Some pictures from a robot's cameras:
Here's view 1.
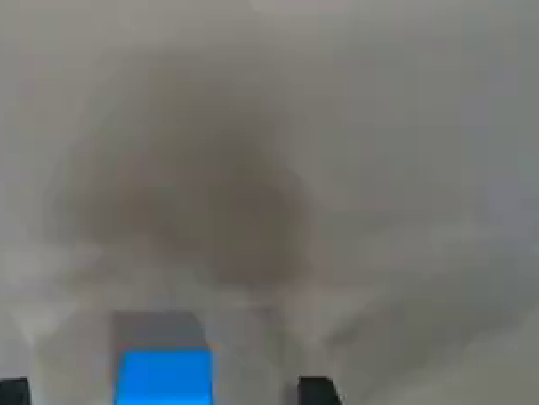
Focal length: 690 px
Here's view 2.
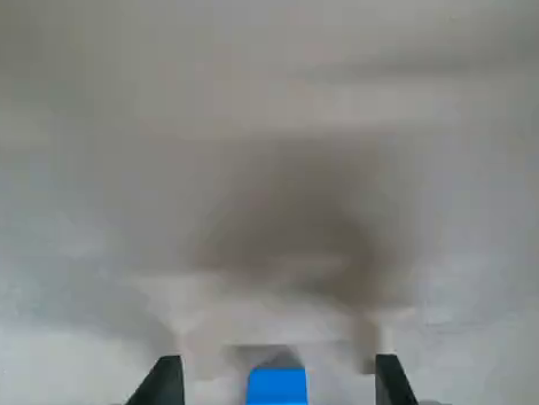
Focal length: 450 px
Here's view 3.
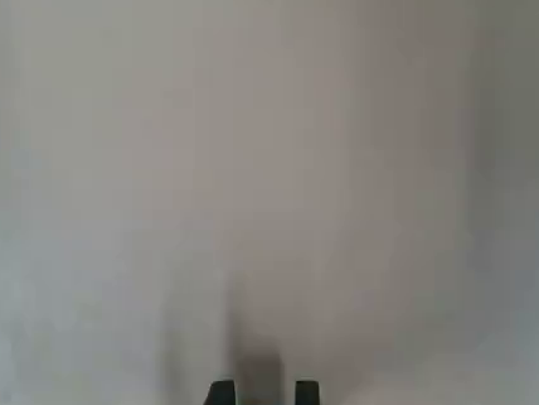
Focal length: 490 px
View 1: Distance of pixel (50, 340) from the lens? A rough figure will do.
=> Maybe 15 centimeters.
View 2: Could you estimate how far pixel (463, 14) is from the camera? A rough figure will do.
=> Around 13 centimeters.
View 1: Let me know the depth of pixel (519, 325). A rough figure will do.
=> 16 centimeters.
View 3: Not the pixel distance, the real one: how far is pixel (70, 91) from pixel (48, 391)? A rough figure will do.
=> ~10 centimeters
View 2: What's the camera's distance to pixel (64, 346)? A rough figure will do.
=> 16 centimeters or so.
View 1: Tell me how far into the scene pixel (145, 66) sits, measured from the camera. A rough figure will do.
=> 14 centimeters, roughly.
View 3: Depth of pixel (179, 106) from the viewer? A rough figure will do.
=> 18 centimeters, roughly.
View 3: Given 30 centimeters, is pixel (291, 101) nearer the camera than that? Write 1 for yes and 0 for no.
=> 1
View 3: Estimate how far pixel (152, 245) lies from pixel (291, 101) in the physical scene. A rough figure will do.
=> Just about 7 centimeters.
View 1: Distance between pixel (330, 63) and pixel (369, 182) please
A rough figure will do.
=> About 3 centimeters apart.
